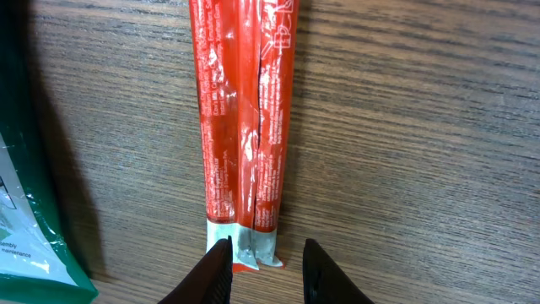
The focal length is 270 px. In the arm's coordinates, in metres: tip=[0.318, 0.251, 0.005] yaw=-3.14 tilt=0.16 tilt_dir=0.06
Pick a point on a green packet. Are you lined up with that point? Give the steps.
Green packet: at (44, 278)
Where the gripper would land: (268, 242)
Error right in the picture ≈ -0.121 m
Error up in the picture ≈ -0.051 m
Picture right, in the arm's axes = (cos(yaw), sin(yaw)) = (cos(-3.14), sin(-3.14)) = (-1.000, -0.002)
Picture up, in the arm's axes = (-sin(yaw), cos(yaw)) = (0.002, -1.000)
Move = error right × picture right + error up × picture up = -0.121 × (-1.000, -0.002) + (-0.051) × (0.002, -1.000) = (0.121, 0.051) m
Target = tip + move = (0.318, 0.251) + (0.121, 0.051) = (0.439, 0.302) m
Distance to move = √(0.121² + 0.051²) = 0.131 m
Lined up (within 0.02 m)? 0.131 ≥ 0.02, so no
